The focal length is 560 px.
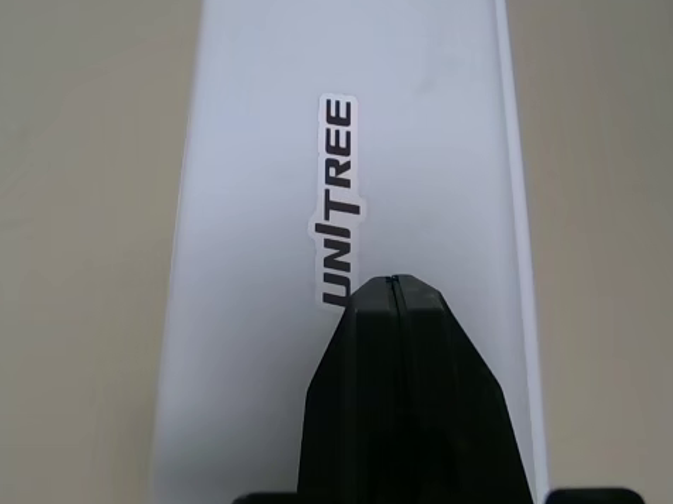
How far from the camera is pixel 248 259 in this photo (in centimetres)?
13.0

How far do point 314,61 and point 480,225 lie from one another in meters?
0.06

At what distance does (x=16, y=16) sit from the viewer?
0.640 ft

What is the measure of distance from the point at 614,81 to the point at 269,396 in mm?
125

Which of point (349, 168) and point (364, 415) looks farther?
point (349, 168)

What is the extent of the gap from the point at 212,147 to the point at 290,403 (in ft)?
0.21

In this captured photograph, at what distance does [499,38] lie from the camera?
6.34 inches

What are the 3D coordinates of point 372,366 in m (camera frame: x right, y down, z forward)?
(0.005, 0.016, 0.079)

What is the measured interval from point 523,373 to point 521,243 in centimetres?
3.2

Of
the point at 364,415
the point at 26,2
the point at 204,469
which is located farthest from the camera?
the point at 26,2

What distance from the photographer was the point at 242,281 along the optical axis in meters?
0.13

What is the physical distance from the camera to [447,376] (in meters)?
0.08

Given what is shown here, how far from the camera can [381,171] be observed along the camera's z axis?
0.447ft

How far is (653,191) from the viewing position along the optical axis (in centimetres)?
14.1

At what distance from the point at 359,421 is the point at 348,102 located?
0.09 m

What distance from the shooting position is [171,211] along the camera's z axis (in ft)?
0.49

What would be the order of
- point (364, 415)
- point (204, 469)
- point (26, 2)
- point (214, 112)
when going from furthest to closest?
point (26, 2) → point (214, 112) → point (204, 469) → point (364, 415)

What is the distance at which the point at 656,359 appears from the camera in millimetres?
126

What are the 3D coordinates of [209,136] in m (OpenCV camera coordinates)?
(-0.031, -0.028, 0.139)

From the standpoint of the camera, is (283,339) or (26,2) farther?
(26,2)

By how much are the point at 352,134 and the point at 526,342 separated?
0.07 m

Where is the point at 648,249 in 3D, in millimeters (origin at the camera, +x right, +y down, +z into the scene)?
(77, -1, 136)

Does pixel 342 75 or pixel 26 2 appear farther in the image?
pixel 26 2
